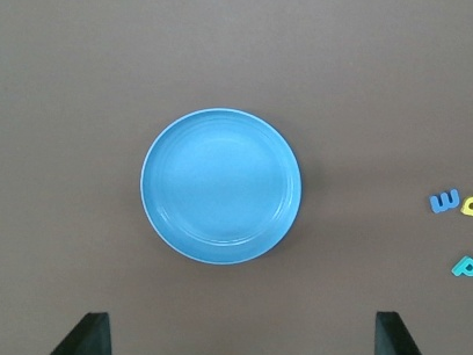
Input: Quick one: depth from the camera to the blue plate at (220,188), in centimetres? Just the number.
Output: 58
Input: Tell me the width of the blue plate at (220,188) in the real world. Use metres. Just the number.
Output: 0.20
